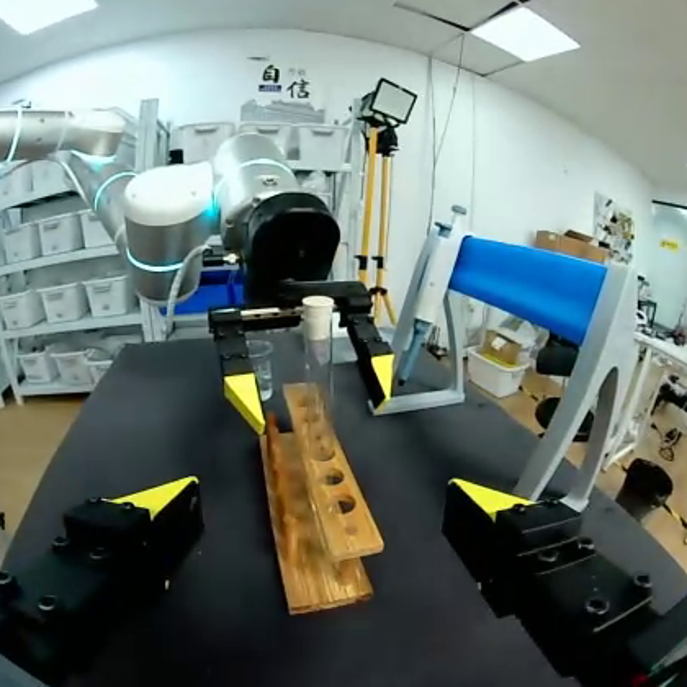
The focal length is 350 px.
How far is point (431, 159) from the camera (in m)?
2.310
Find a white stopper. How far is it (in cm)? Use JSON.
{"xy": [316, 306], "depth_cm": 22.7}
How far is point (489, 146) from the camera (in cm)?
237.2
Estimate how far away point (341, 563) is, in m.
0.249
